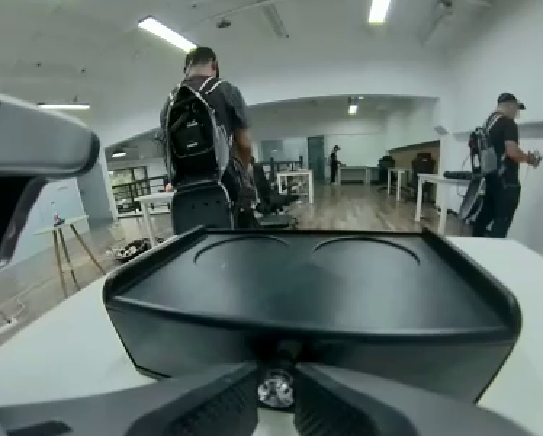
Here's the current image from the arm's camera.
How far away from the viewer does the spot at (x=440, y=143) sit? -> 353 cm
How far away from the viewer does the spot at (x=172, y=70) sit? -> 403 cm
How far away from the viewer does the spot at (x=201, y=173) sit? -> 108 cm
How far away from the viewer does the spot at (x=404, y=294) sit? -> 10 cm
How far away from the viewer does the spot at (x=411, y=74) sit? -> 320 cm
How far away from the viewer does the spot at (x=298, y=147) sit? -> 600 cm
